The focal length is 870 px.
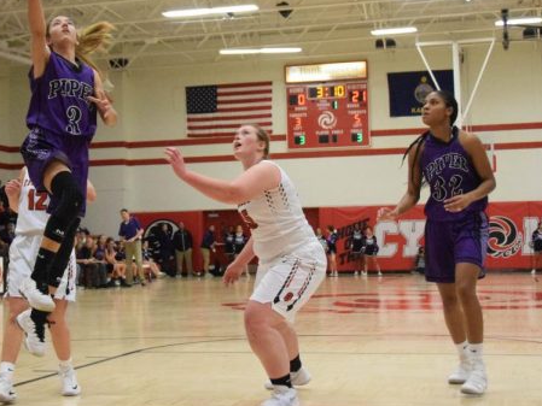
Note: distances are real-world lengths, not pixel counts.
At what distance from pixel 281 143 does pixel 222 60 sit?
3.48m

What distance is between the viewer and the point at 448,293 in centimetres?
528

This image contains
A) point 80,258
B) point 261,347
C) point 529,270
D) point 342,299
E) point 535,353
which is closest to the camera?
point 261,347

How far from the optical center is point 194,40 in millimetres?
28369

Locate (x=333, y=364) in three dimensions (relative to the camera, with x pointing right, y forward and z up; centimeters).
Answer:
(44, 634, -115)

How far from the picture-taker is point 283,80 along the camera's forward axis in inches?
1129

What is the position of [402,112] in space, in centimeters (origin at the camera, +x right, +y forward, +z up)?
(418, 2811, 290)

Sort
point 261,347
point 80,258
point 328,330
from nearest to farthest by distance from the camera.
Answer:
point 261,347
point 328,330
point 80,258

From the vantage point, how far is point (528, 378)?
18.0ft

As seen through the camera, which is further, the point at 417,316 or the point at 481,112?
the point at 481,112

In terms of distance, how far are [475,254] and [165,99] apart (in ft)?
83.0

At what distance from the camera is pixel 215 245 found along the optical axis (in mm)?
29553

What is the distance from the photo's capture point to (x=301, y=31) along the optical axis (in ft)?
91.8

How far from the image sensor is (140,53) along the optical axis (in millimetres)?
26411

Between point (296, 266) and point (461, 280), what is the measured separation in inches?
38.6

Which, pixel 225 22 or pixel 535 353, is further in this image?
pixel 225 22

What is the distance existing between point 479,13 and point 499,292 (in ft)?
35.5

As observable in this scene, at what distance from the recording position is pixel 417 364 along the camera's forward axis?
623 cm

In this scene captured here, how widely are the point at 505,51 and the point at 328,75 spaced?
550 centimetres

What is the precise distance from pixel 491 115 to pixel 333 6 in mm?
7615

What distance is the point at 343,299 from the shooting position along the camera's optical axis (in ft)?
50.2

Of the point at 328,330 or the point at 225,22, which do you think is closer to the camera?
the point at 328,330

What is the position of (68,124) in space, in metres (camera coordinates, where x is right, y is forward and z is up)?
(-1.04, 4.41, 0.40)
